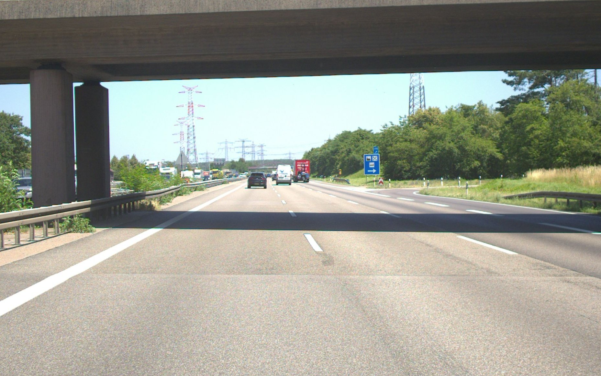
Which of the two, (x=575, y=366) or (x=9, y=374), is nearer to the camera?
(x=9, y=374)

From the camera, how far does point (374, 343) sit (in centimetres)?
1001

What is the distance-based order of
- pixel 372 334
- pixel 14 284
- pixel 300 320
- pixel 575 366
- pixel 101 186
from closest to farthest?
pixel 575 366 → pixel 372 334 → pixel 300 320 → pixel 14 284 → pixel 101 186

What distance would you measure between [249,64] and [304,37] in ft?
26.1

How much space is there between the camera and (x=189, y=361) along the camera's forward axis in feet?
29.5

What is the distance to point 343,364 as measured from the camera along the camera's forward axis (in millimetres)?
8891

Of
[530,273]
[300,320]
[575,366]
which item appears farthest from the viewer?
[530,273]

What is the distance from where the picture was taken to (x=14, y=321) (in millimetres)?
11225

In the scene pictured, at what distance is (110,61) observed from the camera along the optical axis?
31.5m

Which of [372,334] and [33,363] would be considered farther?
[372,334]

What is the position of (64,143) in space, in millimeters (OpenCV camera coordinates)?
(-6587, -1236, 30993)

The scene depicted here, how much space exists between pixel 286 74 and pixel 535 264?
20176 millimetres

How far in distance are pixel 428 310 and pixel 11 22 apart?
20012mm

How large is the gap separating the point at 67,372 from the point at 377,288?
23.0ft

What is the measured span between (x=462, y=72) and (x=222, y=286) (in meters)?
25.3

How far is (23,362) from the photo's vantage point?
8793mm

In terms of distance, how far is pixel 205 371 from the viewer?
28.3 feet

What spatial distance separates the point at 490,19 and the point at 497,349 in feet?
68.6

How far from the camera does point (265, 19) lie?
29.5 meters

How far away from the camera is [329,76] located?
39.4 m

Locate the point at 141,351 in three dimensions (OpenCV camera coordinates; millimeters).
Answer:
(-1372, 1399, 9581)

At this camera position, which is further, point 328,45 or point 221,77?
point 221,77

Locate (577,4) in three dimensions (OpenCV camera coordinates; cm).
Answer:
(695, -455, 2779)
